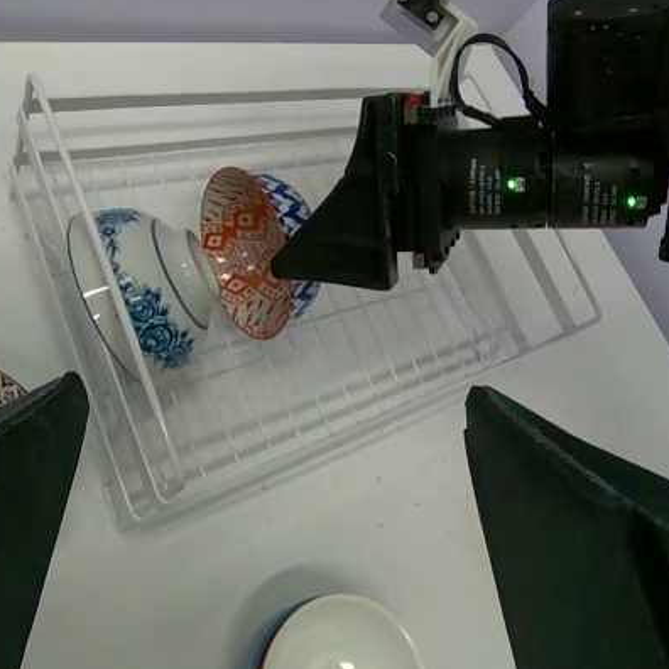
Could you check whether the gripper is right or left of the white bowl at x=342, y=659 in this image? left
Is it at most 600 millimetres in a straight line from the gripper's fingertips to the blue-and-white bowl at x=293, y=208? Answer yes or no. yes
Does the white bowl at x=342, y=659 need to move down or up in the image so that it reaches the blue-and-white bowl at x=293, y=208? up
